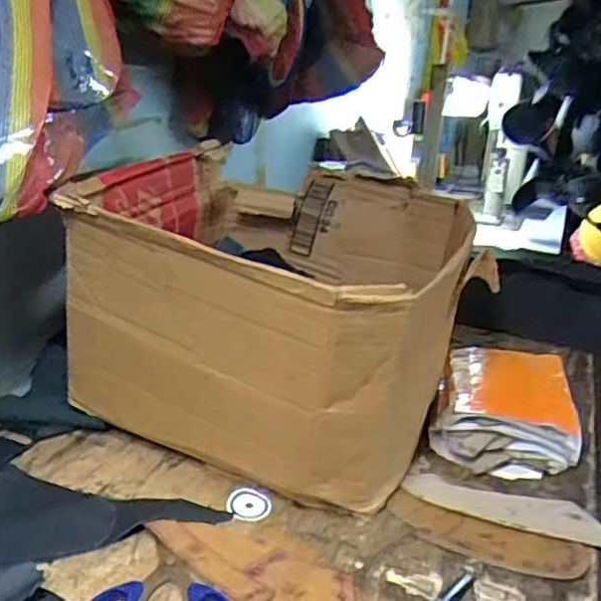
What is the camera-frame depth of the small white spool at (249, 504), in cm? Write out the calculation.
Edges: (225, 505), (272, 504)
Real size across the view ≈ 4.3 cm
Apparent size = √((272 − 225)² + (505 − 504)²) = 47 px
Focal length ≈ 630 px
Depth = focal length × real size ÷ apparent size = 630 × 4.3 ÷ 47 = 57.6 cm
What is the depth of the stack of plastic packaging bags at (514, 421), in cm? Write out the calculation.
Edges: (427, 430), (582, 430)
Real size across the view ≈ 17.4 cm
Apparent size = 582 − 427 = 155 px
Depth = focal length × real size ÷ apparent size = 630 × 17.4 ÷ 155 = 70.7 cm
